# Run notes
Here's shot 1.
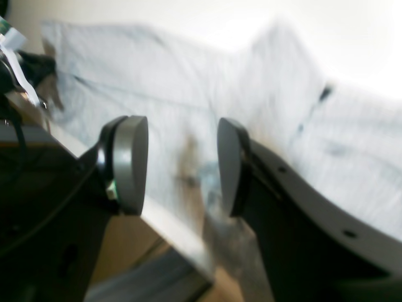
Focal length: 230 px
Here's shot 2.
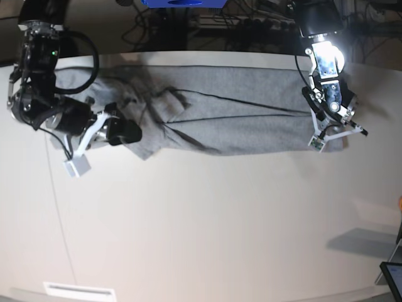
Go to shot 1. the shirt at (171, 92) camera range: 26.5 centimetres
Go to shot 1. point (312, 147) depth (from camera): 18.9 centimetres
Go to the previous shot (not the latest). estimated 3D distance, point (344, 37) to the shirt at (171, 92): 16.6 centimetres
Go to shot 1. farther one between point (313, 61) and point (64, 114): point (64, 114)
